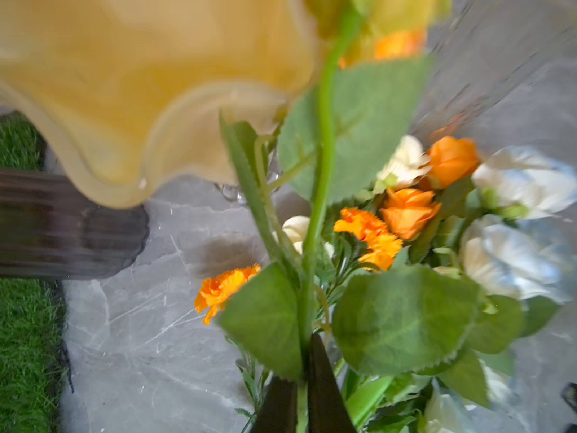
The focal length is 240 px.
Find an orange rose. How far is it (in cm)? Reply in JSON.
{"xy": [454, 163], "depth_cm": 26.3}
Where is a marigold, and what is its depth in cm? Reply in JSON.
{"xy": [360, 223], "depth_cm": 22.9}
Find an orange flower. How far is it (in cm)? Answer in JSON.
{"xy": [408, 211], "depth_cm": 24.9}
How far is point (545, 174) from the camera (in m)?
0.195
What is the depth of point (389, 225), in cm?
25.7
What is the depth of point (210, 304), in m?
0.234
